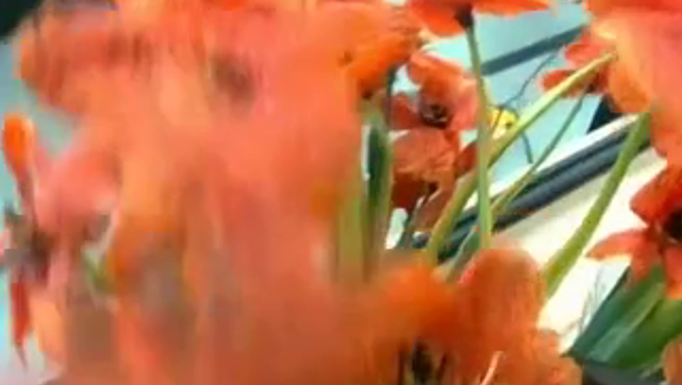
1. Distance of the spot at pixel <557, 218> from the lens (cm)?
52.9 cm
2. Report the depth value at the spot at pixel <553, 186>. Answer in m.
0.547 m
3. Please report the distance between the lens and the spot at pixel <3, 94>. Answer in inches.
83.3 in
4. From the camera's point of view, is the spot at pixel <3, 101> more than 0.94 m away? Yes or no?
Yes
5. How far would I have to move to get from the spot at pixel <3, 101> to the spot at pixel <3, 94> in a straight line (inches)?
1.2 in
